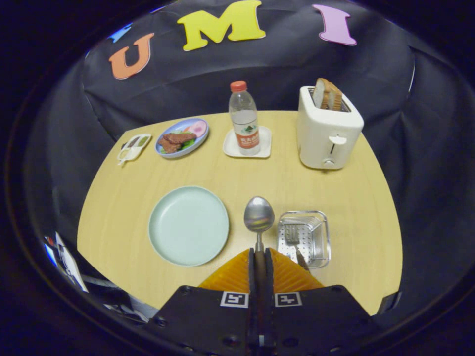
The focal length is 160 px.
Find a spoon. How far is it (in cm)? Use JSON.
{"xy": [258, 211], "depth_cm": 16.5}
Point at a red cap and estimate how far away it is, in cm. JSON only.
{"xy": [238, 85], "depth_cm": 24.7}
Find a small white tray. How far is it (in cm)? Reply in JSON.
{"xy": [229, 146], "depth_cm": 46.4}
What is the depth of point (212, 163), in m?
0.437
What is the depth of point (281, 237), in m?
0.278
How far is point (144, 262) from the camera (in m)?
0.261
